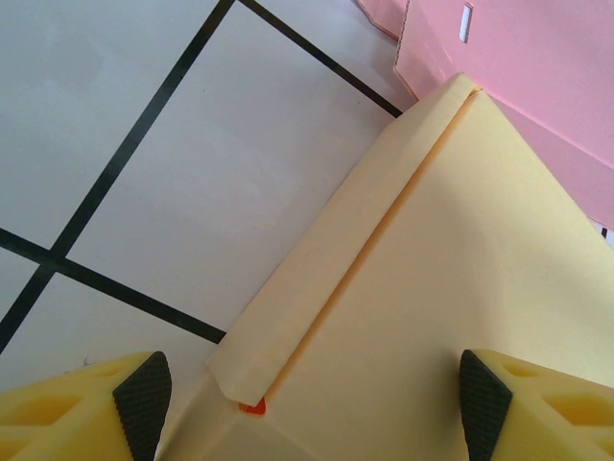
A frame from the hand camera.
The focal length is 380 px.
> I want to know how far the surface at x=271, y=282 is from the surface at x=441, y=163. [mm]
57 mm.
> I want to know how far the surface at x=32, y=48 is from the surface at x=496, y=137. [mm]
127 mm.
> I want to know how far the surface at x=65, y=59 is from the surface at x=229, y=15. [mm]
51 mm.
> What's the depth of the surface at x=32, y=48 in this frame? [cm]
10 cm.
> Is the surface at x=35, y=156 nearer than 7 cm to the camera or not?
Nope.
